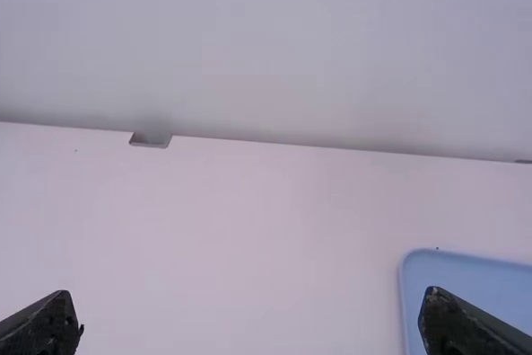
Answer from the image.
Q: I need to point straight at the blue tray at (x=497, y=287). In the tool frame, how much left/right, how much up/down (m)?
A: 0.275 right / 0.201 down
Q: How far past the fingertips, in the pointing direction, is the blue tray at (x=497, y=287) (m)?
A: 0.224
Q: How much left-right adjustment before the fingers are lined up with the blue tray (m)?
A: 0.275 right
